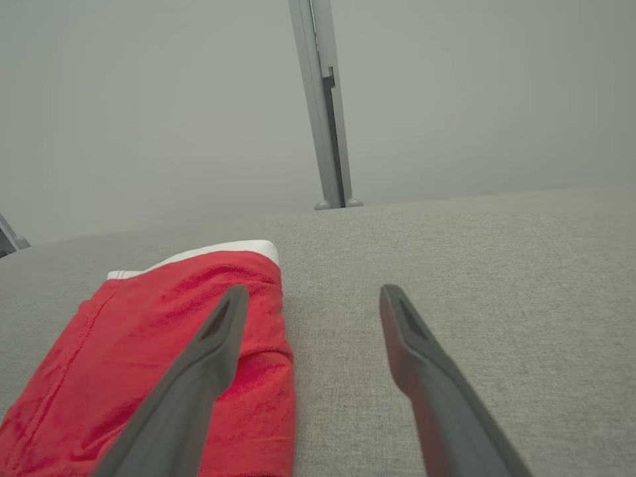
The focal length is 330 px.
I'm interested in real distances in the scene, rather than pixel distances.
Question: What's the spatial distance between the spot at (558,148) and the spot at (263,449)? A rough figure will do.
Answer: around 72 centimetres

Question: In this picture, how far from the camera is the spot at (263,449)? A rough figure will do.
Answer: around 14 centimetres

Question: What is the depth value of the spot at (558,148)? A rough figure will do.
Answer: around 62 centimetres

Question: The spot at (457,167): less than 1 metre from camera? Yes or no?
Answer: yes

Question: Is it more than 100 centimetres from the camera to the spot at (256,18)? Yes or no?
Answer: no

